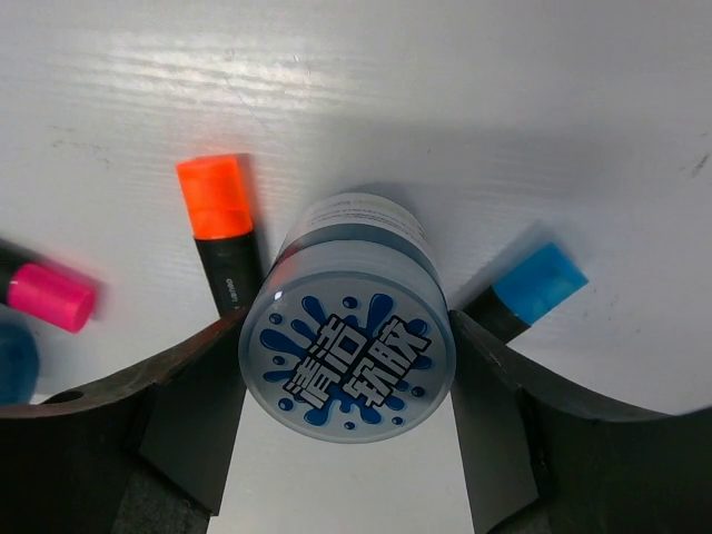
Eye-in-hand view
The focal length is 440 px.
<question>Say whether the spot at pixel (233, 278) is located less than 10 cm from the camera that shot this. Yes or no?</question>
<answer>No.</answer>
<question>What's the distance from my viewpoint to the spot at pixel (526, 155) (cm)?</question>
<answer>18.1 cm.</answer>
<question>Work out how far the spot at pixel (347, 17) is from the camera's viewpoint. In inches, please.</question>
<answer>6.5 in.</answer>
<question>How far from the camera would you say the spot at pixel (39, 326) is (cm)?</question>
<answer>23.4 cm.</answer>
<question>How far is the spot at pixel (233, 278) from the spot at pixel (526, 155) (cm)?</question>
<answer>13.9 cm.</answer>
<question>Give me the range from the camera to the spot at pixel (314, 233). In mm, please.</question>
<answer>140 mm.</answer>
